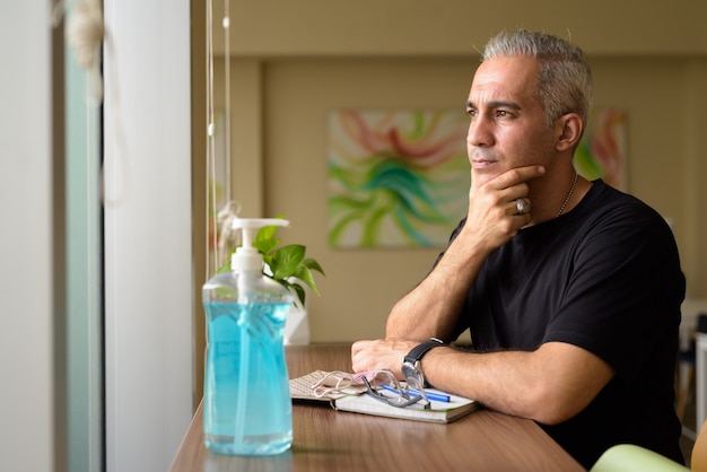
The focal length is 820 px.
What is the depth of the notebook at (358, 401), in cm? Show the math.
Opposite edges: (290, 381), (465, 414)
Actual size across the line of sight ≈ 28.1 cm
Size in pixels = √((465 - 290)² + (414 - 381)²) = 178 px
Depth = focal length × actual size / size in pixels = 820 × 28.1 / 178 = 129.4 cm
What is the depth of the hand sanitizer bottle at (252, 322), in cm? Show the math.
Opposite edges: (245, 219), (248, 454)
Actual size across the line of sight ≈ 29.2 cm
Size in pixels = √((248 - 245)² + (454 - 219)²) = 235 px
Depth = focal length × actual size / size in pixels = 820 × 29.2 / 235 = 101.9 cm
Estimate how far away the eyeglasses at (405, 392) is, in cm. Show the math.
Opposite edges: (363, 383), (428, 398)
Actual size across the line of sight ≈ 10.7 cm
Size in pixels = √((428 - 363)² + (398 - 383)²) = 67 px
Depth = focal length × actual size / size in pixels = 820 × 10.7 / 67 = 131.0 cm
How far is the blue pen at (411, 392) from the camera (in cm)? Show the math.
Opposite edges: (380, 385), (451, 398)
Actual size across the line of sight ≈ 11.8 cm
Size in pixels = √((451 - 380)² + (398 - 385)²) = 72 px
Depth = focal length × actual size / size in pixels = 820 × 11.8 / 72 = 134.4 cm
